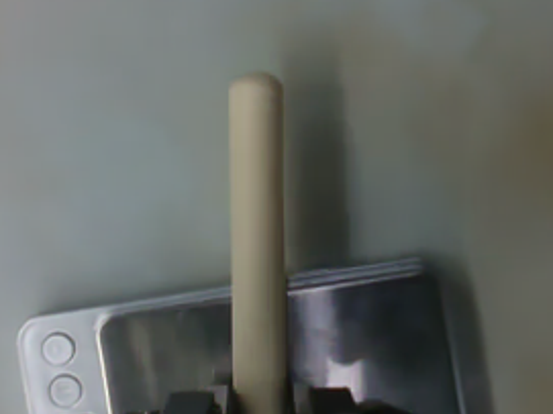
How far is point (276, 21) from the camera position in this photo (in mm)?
270

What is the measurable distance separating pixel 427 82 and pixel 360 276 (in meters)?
0.061

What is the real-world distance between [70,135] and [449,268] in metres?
0.120

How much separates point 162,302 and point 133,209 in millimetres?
30

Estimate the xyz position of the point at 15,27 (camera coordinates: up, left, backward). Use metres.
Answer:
(0.053, 0.078, -0.272)

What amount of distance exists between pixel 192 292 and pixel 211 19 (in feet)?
0.264

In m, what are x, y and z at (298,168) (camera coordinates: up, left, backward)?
(0.012, -0.007, -0.275)

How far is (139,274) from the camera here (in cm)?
28.0

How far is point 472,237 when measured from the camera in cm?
27.6

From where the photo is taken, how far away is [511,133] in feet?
0.892

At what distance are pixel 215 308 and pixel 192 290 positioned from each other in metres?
0.017

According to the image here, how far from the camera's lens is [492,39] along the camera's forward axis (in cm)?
26.9

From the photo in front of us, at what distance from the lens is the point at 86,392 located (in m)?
0.272

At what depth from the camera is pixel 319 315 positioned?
0.262 metres

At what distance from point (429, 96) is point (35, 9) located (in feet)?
0.393

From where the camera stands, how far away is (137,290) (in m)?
0.280

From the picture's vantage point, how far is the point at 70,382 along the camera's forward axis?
27.3 centimetres

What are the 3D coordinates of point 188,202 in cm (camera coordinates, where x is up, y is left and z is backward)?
(0.1, 2.6, -27.7)

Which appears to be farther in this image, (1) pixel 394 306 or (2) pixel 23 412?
(2) pixel 23 412
